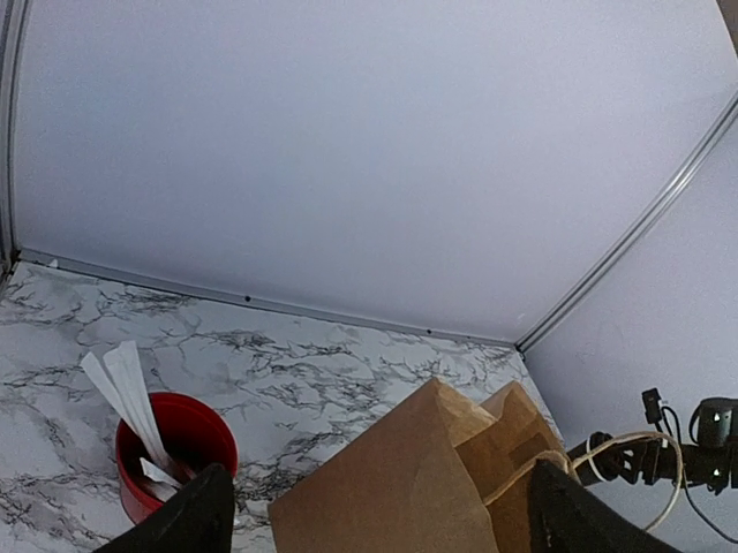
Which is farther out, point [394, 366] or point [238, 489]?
point [394, 366]
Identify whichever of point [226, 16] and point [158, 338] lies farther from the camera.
point [158, 338]
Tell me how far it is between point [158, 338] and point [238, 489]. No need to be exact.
24 centimeters
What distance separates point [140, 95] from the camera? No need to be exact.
38 centimeters
